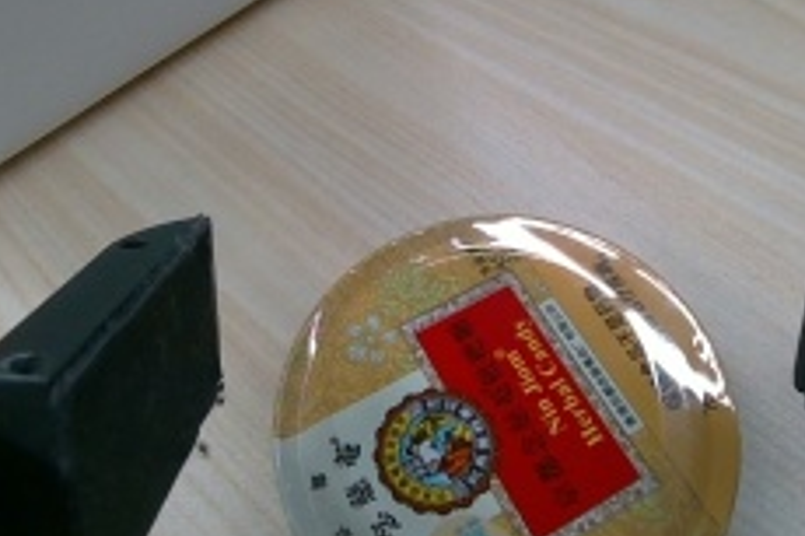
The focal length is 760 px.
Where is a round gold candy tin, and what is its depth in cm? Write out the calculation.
Location: (509, 418)
Edge pixels: (278, 420), (736, 420)
Size in the image = 736 − 278 = 458 px
Real size ≈ 6.8 cm
Depth = focal length × real size / size in the image = 760 × 6.8 / 458 = 11.3 cm
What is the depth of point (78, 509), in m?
0.065
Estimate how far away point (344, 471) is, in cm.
11.0
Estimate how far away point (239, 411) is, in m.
0.140
